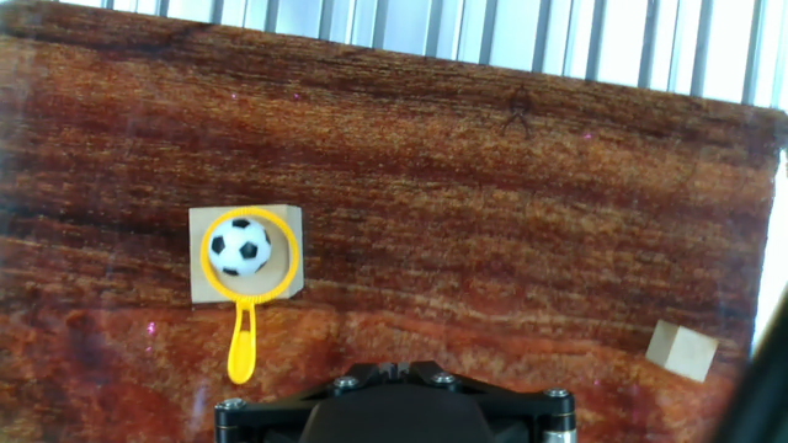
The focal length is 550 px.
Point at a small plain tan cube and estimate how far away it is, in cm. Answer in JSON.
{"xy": [682, 350], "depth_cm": 38.3}
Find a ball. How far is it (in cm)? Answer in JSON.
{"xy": [239, 246], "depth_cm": 31.6}
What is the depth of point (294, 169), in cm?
40.9
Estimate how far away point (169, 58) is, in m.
0.406
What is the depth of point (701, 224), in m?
0.414
